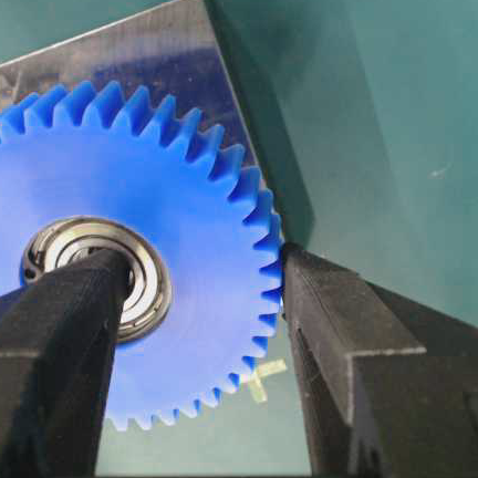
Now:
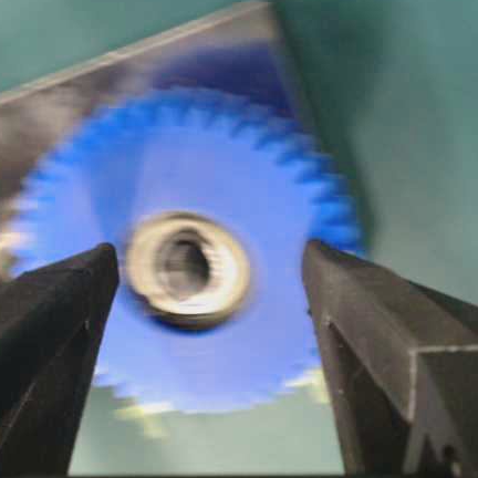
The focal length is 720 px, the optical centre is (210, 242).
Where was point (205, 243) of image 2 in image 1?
moved
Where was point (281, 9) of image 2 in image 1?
[215, 6]
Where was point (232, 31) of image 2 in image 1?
[168, 24]
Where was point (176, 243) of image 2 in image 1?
moved
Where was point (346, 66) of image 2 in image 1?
[279, 63]
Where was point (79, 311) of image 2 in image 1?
on the gripper
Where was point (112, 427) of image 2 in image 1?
hidden
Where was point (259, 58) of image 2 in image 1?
[194, 50]
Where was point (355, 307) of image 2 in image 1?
on the gripper
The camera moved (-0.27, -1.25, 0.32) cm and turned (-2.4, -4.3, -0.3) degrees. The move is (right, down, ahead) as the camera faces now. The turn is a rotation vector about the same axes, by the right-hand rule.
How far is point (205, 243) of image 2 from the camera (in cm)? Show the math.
In image 1: it moved, so can't triangulate
Depth by eye ≈ 17.5 cm
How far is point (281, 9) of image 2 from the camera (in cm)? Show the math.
In image 1: (215, 6)
Lens distortion: small
With the camera's turn undone = (215, 6) rotated by (2.4, 4.3, 0.3) degrees = (271, -29)
Parallax in y = -29 − 9 = -38 px
Pixels from centre = -29 − 242 = -271 px
Depth = (focal length × move down − pixels from centre × move ahead) / parallax = (720 × (-1.25) − (-271) × 0.32) / (-38) = (-900 − (-86.72)) / (-38) = -813.28 / (-38) = 21.4 cm
